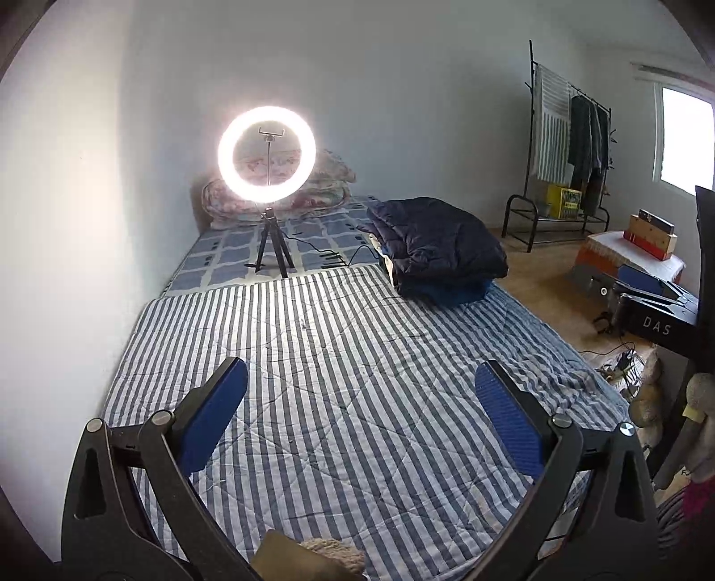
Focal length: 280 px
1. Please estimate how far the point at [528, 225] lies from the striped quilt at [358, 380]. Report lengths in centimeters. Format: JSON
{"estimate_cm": 227.7}
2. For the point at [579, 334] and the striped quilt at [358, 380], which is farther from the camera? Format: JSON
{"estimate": "point at [579, 334]"}
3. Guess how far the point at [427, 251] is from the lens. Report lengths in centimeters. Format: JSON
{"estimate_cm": 58.7}
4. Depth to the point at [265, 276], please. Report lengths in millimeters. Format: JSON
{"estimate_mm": 793}
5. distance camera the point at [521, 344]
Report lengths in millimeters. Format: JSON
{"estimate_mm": 509}
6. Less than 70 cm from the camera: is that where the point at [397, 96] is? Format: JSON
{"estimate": false}
